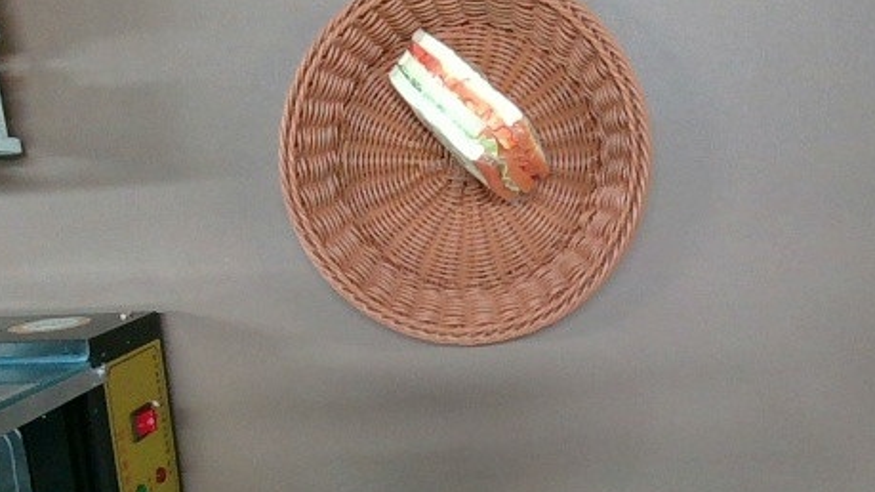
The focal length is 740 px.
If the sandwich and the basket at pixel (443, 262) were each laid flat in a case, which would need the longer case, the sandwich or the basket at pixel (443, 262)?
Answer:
the basket
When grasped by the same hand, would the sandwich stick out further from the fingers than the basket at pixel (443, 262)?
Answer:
no
